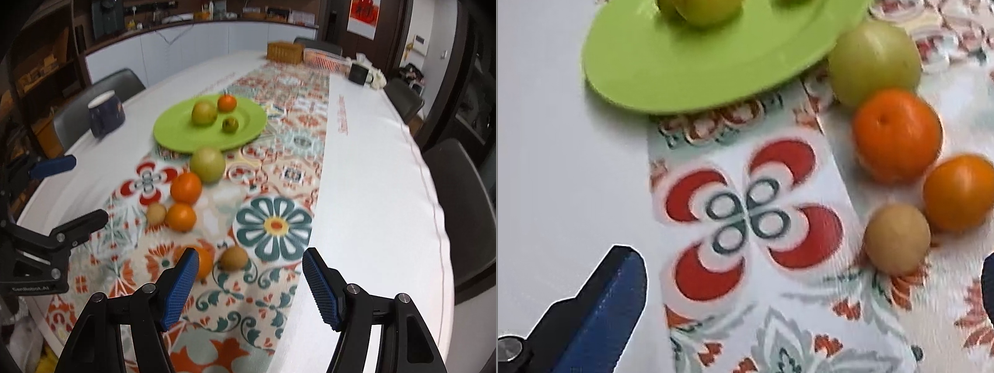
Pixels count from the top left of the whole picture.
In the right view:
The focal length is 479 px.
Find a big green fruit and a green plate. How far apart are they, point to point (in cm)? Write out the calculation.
Big green fruit: at (874, 62), depth ≈ 22.9 cm
Green plate: at (664, 78), depth ≈ 29.8 cm
Gap across the image ≈ 12.6 cm
Depth gap = 29.8 − 22.9 = 6.9 cm
Distance = √(gap across the image² + depth gap²) = √(12.6² + 6.9²) = 14.4 cm
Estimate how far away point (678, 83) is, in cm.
28.8
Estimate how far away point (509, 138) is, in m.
0.313
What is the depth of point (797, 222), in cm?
22.2
